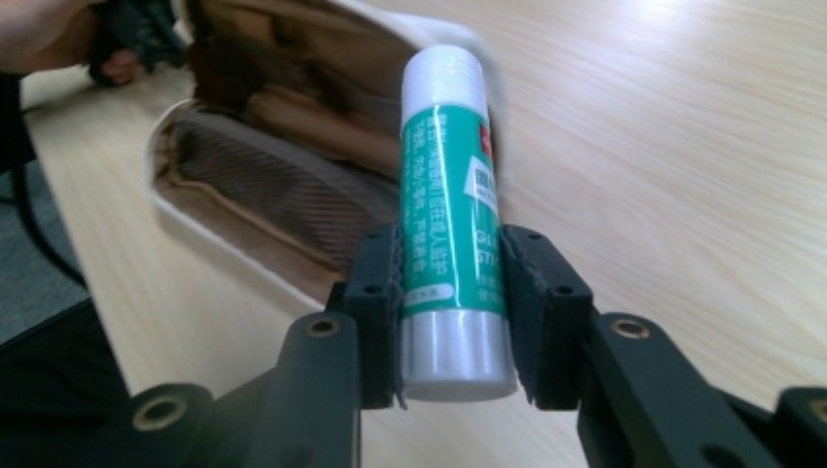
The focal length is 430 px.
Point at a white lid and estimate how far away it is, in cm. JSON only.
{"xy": [443, 80], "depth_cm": 13.7}
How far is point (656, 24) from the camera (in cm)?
35.7
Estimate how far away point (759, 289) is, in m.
0.20
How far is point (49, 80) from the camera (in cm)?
41.0
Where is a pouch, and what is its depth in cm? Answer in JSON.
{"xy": [274, 153], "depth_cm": 22.1}
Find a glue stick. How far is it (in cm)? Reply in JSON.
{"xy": [455, 351], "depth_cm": 8.1}
